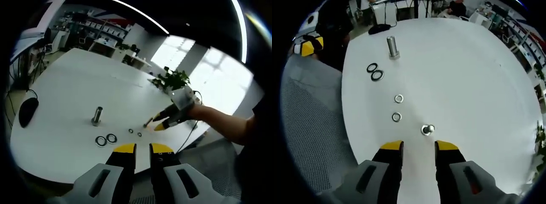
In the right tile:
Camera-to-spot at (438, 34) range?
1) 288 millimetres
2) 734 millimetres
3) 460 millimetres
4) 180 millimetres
1)
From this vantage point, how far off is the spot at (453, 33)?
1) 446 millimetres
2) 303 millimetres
2)
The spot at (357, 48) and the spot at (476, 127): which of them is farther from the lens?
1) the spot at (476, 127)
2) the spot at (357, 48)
2)
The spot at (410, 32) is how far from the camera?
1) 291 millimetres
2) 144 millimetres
1)
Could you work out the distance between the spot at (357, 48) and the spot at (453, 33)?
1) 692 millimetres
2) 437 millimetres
2)
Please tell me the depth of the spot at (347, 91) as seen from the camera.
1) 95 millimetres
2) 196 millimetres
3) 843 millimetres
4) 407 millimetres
2)
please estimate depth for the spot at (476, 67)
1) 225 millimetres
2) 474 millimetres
1)
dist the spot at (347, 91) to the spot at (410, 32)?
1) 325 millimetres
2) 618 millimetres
1)
